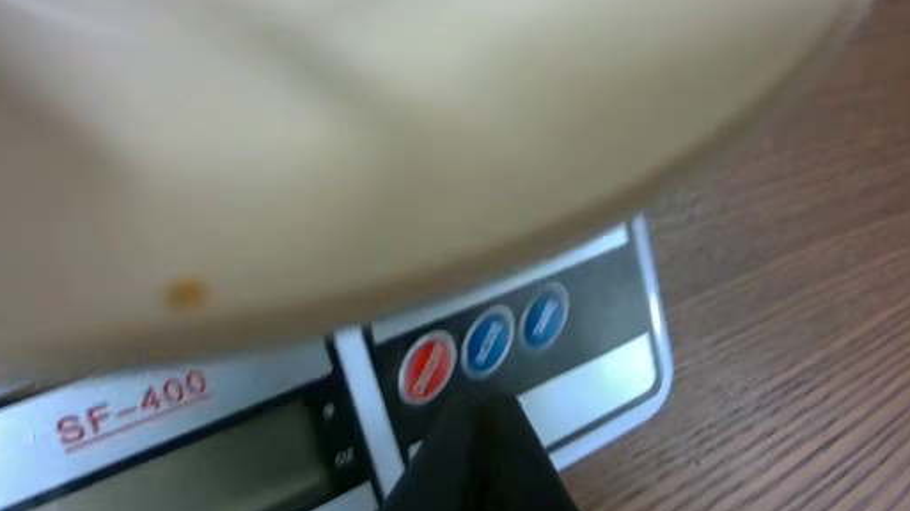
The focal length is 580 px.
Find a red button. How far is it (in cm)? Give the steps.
Pixel: (431, 364)
Opposite edges: (405, 401), (450, 333)
Apparent size = sqrt((450 - 405)^2 + (401 - 333)^2) = 82 px
Actual size: about 1.6 cm
Distance = focal length * actual size / apparent size = 580 * 1.6 / 82 = 11.3 cm
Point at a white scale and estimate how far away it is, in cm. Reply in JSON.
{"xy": [614, 375], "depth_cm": 13.9}
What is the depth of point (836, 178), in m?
0.200
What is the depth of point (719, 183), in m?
0.178
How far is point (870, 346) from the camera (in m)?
0.201
